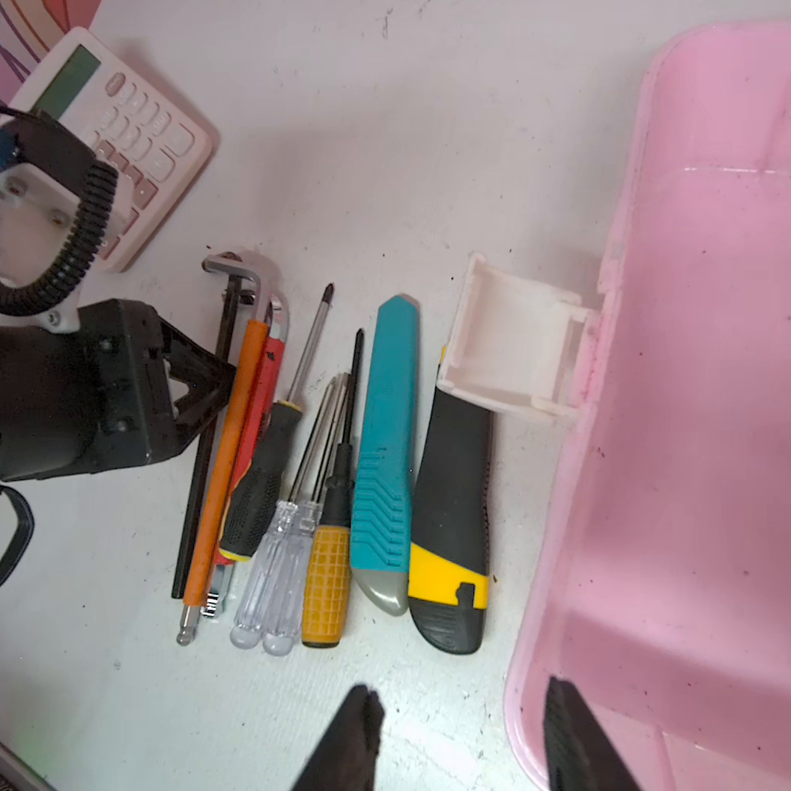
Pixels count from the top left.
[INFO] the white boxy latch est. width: 47 mm
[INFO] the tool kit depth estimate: 224 mm
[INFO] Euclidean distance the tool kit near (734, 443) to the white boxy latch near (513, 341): 115 mm
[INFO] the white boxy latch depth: 189 mm
